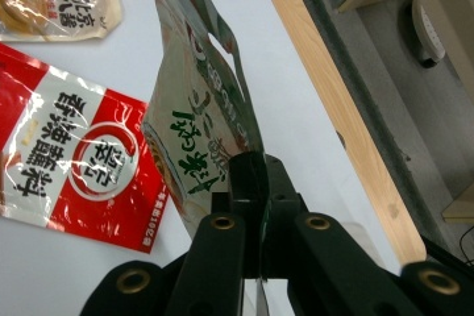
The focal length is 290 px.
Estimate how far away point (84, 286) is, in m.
0.27
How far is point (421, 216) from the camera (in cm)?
135.0
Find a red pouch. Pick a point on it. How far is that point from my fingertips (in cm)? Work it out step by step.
Where the fingertips would meet: at (249, 174), depth ≈ 11.2 cm
Red pouch: at (52, 167), depth ≈ 27.8 cm
Ahead = object depth − fingertip depth = 27.8 − 11.2 = 16.6 cm
Right of the fingertips ≈ -18.0 cm
Down from the fingertips ≈ 0.3 cm
Straight-line distance = √(ahead² + right² + down²) = √(16.6² + (-18.0)² + 0.3²) = 24.5 cm
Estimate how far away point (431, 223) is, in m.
1.36
